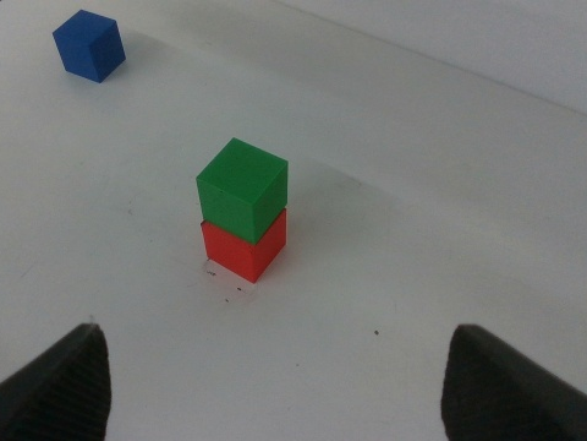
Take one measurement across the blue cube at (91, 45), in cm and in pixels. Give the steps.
Real span ~ 6.8 cm
Endpoints: (62, 56), (119, 35)
Apparent span = sqrt((119 - 62)**2 + (56 - 35)**2) = 61 px
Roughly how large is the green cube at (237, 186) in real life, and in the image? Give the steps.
Real span ~ 6.9 cm
Endpoints: (203, 169), (281, 208)
Apparent span = sqrt((281 - 203)**2 + (208 - 169)**2) = 87 px
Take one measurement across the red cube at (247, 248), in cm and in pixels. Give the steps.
Real span ~ 6.7 cm
Endpoints: (209, 255), (284, 243)
Apparent span = sqrt((284 - 209)**2 + (255 - 243)**2) = 76 px
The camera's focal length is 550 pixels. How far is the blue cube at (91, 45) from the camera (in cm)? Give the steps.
Depth = focal length * real span / apparent span = 550 * 6.8 / 61 = 61.3 cm
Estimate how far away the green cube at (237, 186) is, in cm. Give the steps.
Depth = focal length * real span / apparent span = 550 * 6.9 / 87 = 43.6 cm
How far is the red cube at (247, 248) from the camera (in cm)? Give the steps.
Depth = focal length * real span / apparent span = 550 * 6.7 / 76 = 48.5 cm
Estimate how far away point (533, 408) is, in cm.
8.5
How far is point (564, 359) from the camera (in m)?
0.425
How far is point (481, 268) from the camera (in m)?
0.475
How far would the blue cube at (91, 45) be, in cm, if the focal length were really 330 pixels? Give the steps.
Depth = focal length * real span / apparent span = 330 * 6.8 / 61 = 36.8 cm
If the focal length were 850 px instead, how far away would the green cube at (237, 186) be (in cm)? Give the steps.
Depth = focal length * real span / apparent span = 850 * 6.9 / 87 = 67.4 cm
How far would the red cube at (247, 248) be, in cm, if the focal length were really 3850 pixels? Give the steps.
Depth = focal length * real span / apparent span = 3850 * 6.7 / 76 = 339.4 cm
